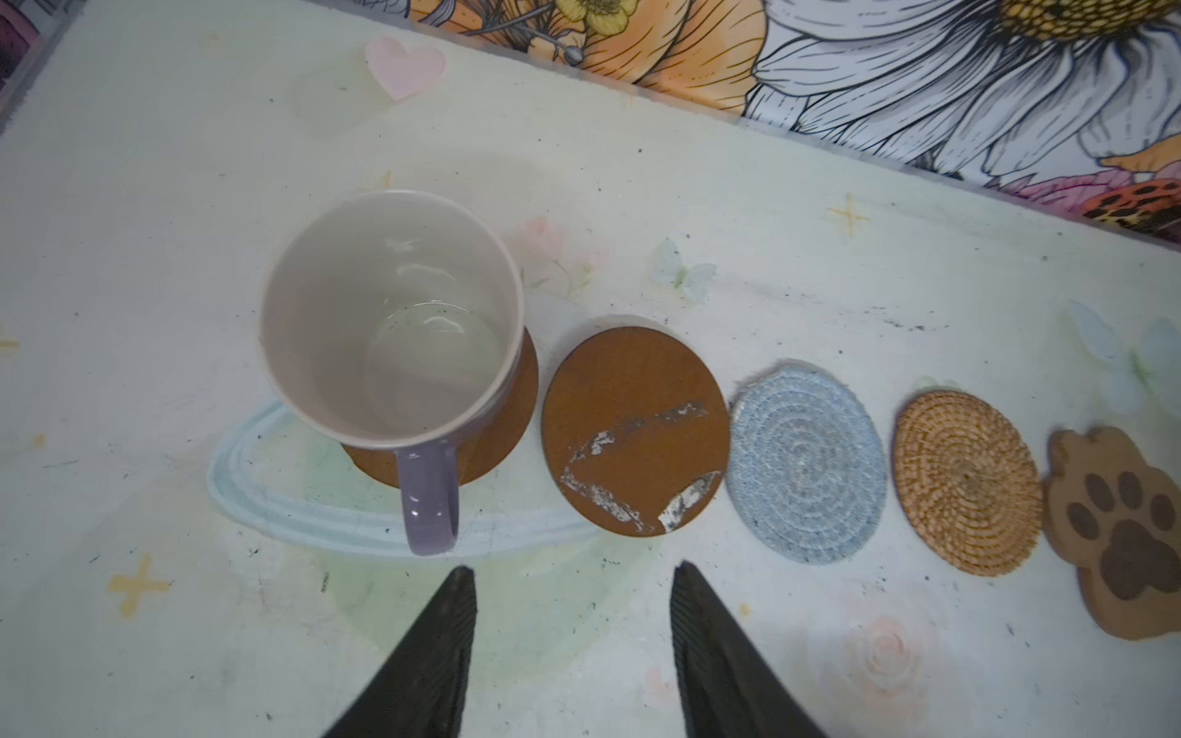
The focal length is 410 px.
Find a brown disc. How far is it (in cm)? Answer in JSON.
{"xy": [633, 413], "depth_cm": 23.4}
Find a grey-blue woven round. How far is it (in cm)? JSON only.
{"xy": [806, 478], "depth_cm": 24.5}
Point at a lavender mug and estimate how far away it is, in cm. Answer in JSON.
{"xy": [391, 329], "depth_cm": 21.9}
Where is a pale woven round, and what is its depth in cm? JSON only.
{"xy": [966, 472], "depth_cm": 26.6}
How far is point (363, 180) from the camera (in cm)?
25.7
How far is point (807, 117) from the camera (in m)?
0.335
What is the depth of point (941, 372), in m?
0.288
